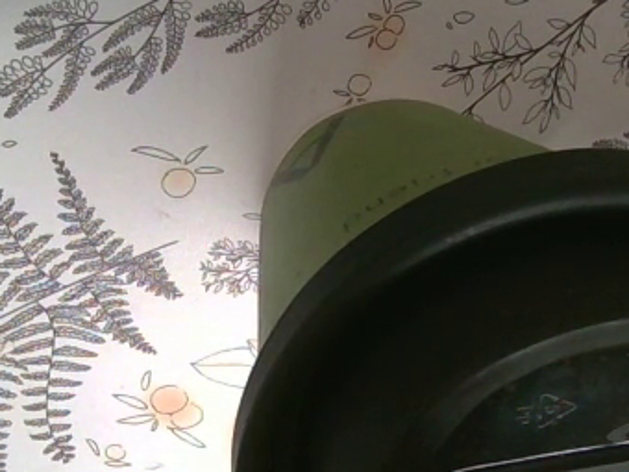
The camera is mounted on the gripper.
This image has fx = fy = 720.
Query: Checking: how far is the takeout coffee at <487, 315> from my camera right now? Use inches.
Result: ~3.0 inches
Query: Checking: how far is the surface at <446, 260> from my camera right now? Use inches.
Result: ~3.2 inches
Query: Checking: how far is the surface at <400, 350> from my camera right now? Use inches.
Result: ~3.2 inches
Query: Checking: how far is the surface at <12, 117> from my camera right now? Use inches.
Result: ~6.9 inches
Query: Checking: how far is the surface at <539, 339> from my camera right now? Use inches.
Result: ~2.8 inches
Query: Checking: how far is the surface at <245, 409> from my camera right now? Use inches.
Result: ~3.6 inches
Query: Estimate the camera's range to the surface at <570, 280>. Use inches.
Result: ~3.1 inches
